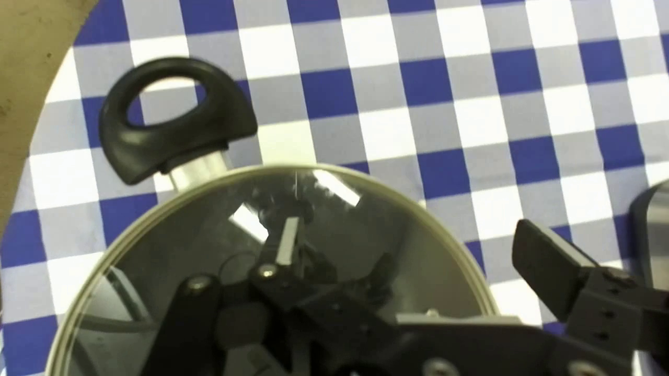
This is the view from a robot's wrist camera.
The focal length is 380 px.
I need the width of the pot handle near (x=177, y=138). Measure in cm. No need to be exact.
Approximately 6 cm.
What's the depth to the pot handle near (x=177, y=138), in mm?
Estimated at 213 mm.
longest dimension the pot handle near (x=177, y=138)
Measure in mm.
Maybe 82 mm.
